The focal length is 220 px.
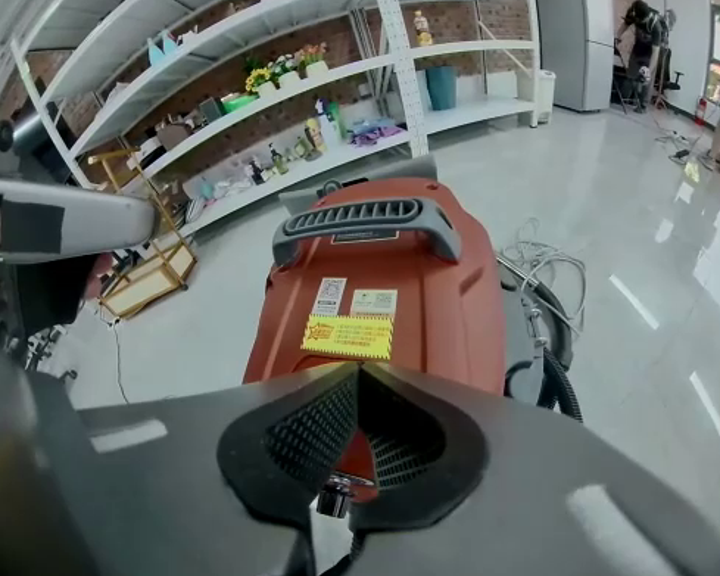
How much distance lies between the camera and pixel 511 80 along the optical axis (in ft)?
3.974

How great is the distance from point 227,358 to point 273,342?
707mm

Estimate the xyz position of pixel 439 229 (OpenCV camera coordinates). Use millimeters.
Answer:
(47, -34, 124)

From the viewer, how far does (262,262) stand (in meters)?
0.957

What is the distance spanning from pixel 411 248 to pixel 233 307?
0.882 m

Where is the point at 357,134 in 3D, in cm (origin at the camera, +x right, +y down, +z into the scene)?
(-1.9, -81.9, 103.1)

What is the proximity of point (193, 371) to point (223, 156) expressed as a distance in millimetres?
1517

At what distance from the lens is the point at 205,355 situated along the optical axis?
2.393 feet

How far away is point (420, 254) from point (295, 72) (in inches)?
53.43

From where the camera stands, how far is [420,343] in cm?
12.2

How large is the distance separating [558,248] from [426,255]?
2.363 ft

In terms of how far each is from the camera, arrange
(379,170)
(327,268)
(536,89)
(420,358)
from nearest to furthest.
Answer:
(420,358)
(327,268)
(379,170)
(536,89)

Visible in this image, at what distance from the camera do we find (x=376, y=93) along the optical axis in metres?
1.208

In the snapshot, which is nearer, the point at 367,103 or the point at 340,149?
the point at 340,149

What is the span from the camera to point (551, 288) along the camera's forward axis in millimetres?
496

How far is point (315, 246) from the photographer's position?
18.1 cm

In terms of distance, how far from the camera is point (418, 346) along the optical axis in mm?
121

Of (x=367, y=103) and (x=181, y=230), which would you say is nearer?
(x=181, y=230)

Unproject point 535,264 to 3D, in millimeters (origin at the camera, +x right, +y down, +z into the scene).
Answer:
(509, -57, 546)

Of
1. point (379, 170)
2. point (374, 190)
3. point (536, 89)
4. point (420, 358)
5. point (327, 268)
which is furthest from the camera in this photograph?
point (536, 89)

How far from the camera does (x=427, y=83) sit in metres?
1.019

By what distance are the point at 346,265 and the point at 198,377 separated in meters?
0.837

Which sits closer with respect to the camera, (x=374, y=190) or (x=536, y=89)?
(x=374, y=190)
